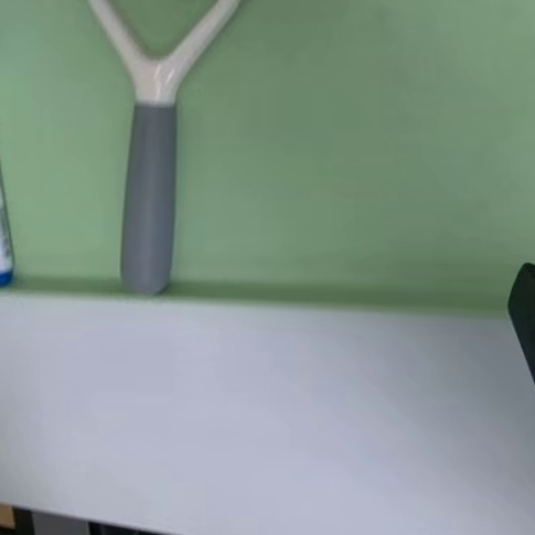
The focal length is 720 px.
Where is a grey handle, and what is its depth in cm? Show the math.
Position in the image: (148, 224)
Edge pixels: (144, 293), (154, 105)
Size in the image = √((154 - 144)² + (293 - 105)²) = 188 px
Physical size ≈ 8.2 cm
Depth = focal length · physical size / size in the image = 720 · 8.2 / 188 = 31.4 cm
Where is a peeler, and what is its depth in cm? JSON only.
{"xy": [157, 73], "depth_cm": 29.5}
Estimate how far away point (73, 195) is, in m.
0.344
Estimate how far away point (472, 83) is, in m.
0.263
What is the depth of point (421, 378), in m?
0.309
